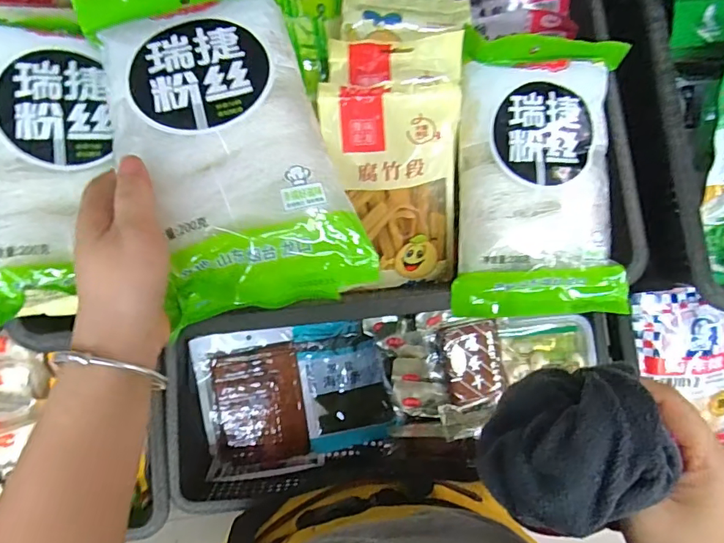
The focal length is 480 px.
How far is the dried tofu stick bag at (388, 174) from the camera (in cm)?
44.9
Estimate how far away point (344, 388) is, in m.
0.681
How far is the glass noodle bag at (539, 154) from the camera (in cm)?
43.7
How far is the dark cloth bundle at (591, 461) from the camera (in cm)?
26.1
